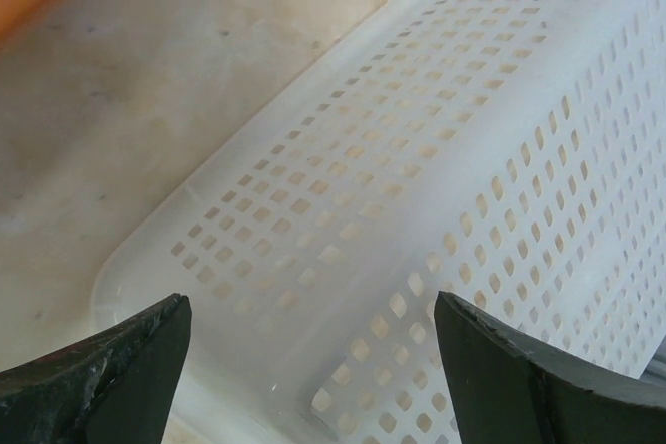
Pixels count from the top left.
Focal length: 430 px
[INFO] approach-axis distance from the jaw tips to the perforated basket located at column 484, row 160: 4 centimeters.
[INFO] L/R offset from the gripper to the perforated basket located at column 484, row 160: Right by 6 centimeters.
